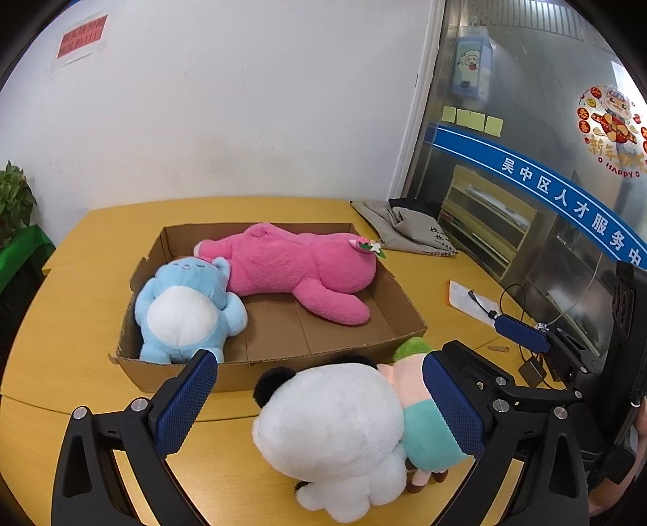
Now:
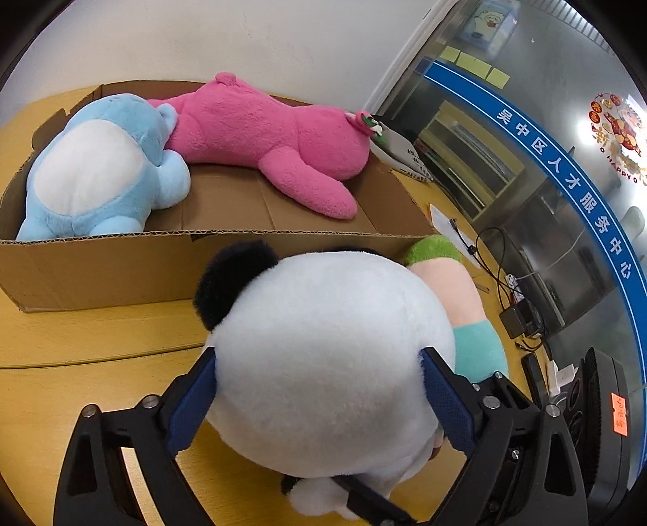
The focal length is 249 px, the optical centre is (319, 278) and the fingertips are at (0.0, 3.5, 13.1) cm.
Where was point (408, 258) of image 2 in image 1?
[394, 357]
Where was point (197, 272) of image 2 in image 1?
[255, 377]
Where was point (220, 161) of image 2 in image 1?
[266, 291]
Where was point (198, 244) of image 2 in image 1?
[254, 366]
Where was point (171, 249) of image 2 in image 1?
[241, 368]
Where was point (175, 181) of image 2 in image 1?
[237, 319]
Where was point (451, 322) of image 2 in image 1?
[403, 404]
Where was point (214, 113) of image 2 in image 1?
[254, 263]
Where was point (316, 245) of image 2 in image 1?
[321, 360]
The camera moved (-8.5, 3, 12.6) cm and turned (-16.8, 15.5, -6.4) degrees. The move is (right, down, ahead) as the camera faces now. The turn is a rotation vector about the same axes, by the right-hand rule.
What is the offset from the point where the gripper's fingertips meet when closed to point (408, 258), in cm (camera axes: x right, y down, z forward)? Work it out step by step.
In image 1: (394, 357)
Lens distortion: small
Corrected for the turn = (394, 357) rotated by (16.8, -15.5, 6.4) degrees = (318, 283)
Parallax in x = 318 - 408 = -90 px
Pixels from centre = 318 - 319 = -1 px
Depth = (focal length · move right - pixels from centre · move ahead) / parallax = (249 · (-8.5) - (-1) · 12.6) / (-90) = (-2116.5 - (-12.6)) / (-90) = -2103.9 / (-90) = 23.4 cm
Right of the camera ≈ 8.8 cm
Down from the camera ≈ -2.0 cm
Offset = (right, down, depth) - fingertips = (8.8, -2.0, 23.4) - (0.0, 3.5, 13.1) = (8.8, -5.5, 10.3) cm
Would the fingertips close on that exact spot? no
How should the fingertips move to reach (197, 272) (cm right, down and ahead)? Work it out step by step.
In image 1: (255, 377)
Lens distortion: too large to triangulate
Estimated depth ≈ 15.5 cm
Right of the camera ≈ -8.3 cm
Down from the camera ≈ -0.4 cm
Offset = (right, down, depth) - fingertips = (-8.3, -0.4, 15.5) - (0.0, 3.5, 13.1) = (-8.3, -3.9, 2.4) cm
Would the fingertips close on that exact spot? no
